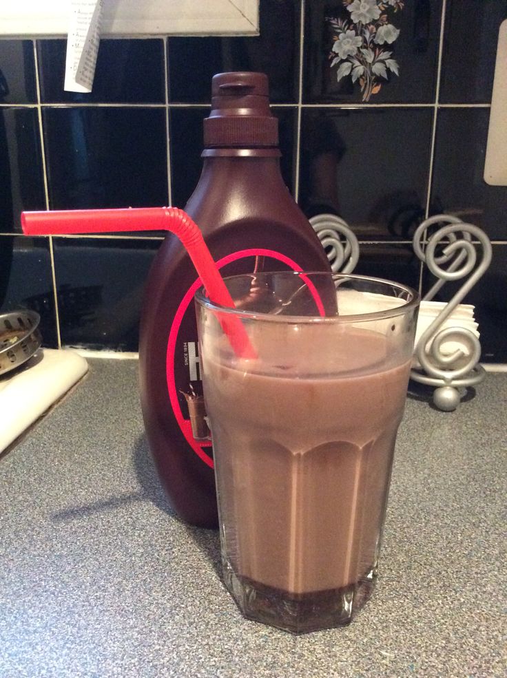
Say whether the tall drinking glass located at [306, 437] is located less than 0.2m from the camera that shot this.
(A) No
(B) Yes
(A)

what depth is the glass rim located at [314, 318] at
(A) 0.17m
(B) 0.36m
(B)

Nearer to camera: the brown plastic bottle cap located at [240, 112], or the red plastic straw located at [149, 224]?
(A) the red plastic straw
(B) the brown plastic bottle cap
(A)

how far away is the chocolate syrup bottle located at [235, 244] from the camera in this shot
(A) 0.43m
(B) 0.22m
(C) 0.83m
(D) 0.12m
(A)

